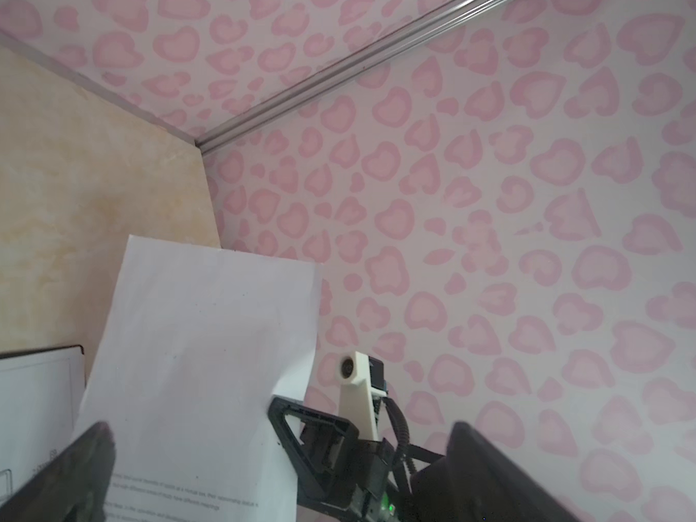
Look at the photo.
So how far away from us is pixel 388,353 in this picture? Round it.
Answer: Estimated at 27 in.
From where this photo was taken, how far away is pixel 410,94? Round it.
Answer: It's about 27 in away.
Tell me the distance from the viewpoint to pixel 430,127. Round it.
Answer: Its depth is about 26 in.
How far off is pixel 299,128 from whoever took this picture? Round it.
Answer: I'd estimate 28 in.
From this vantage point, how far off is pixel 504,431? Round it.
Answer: The depth is 26 in.
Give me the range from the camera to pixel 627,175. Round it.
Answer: Looks like 25 in.
